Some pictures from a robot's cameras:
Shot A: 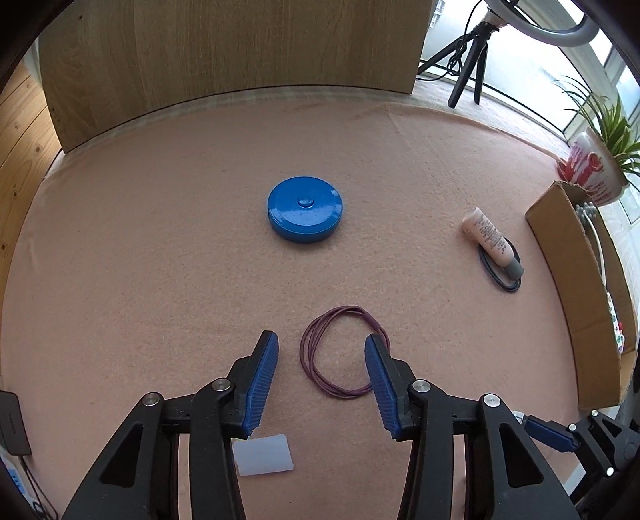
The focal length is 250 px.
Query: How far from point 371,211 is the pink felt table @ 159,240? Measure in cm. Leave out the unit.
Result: 15.5
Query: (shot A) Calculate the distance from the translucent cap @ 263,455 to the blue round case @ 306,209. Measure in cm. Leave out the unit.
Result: 14.5
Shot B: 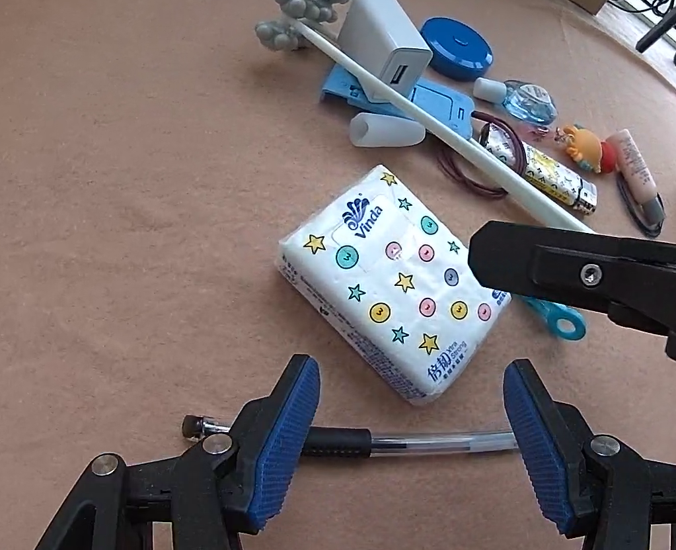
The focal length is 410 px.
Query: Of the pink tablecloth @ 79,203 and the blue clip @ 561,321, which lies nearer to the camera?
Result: pink tablecloth
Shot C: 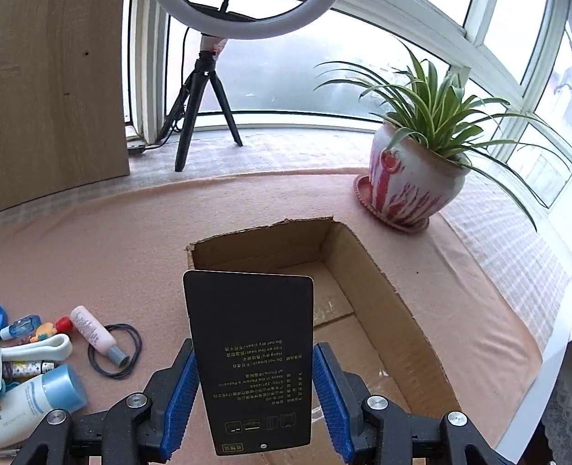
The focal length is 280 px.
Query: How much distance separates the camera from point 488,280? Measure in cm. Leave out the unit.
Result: 41.4
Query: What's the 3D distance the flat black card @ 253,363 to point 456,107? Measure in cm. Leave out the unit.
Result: 35.7
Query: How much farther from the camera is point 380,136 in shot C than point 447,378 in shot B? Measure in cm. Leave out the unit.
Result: 26.2
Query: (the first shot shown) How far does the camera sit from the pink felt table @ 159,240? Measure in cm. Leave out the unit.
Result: 14.5
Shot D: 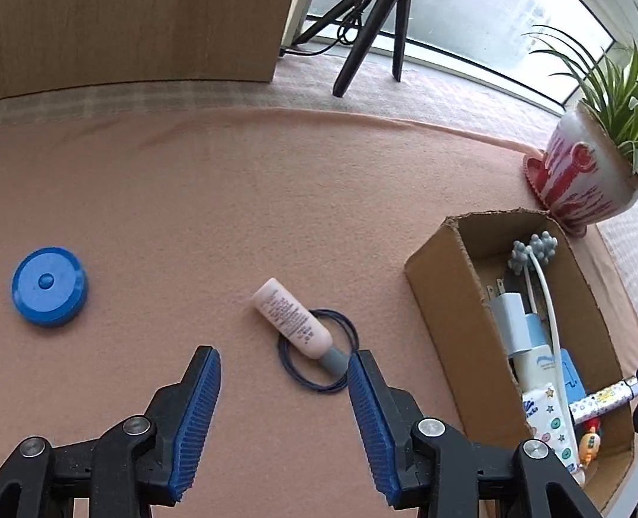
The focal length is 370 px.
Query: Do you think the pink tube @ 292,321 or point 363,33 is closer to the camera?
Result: pink tube @ 292,321
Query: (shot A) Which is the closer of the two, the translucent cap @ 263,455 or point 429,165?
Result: translucent cap @ 263,455
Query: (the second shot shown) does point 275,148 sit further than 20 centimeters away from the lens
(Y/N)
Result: N.
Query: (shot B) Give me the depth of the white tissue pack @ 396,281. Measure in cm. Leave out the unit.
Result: 13.3
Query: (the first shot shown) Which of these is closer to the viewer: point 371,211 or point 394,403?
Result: point 394,403
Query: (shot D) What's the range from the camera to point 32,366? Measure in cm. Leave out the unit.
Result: 15.1
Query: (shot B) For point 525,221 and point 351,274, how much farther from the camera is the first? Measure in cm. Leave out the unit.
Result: 6.1
